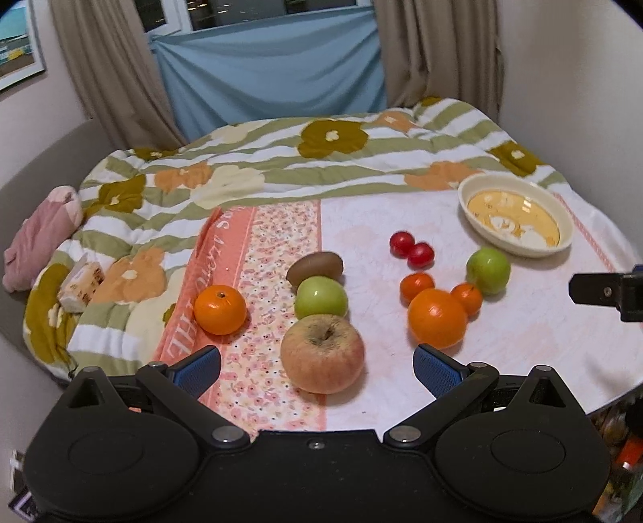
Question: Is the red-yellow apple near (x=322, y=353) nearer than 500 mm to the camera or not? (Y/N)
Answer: Y

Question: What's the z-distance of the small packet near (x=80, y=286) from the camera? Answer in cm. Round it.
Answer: 59 cm

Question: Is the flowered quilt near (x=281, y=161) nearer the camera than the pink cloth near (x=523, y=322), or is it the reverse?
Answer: the pink cloth

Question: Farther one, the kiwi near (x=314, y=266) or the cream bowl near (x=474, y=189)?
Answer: the cream bowl

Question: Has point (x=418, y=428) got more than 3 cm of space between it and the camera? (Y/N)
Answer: Y

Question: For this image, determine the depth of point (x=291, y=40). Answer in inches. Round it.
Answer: 44 in

